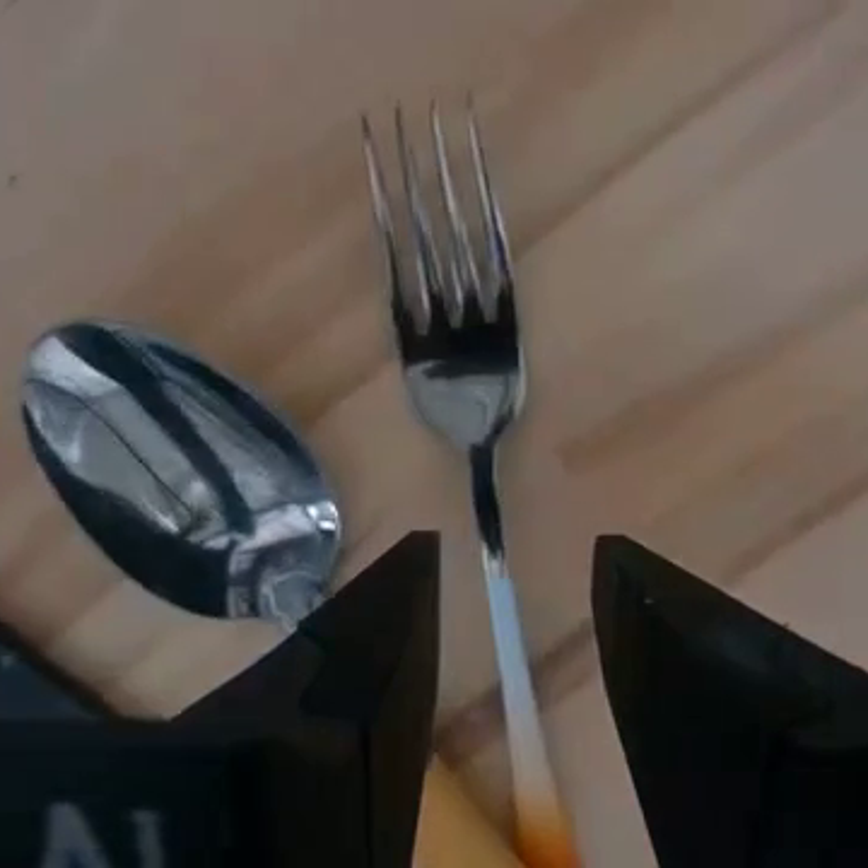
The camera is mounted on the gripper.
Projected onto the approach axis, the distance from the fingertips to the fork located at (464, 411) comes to 1 inch.
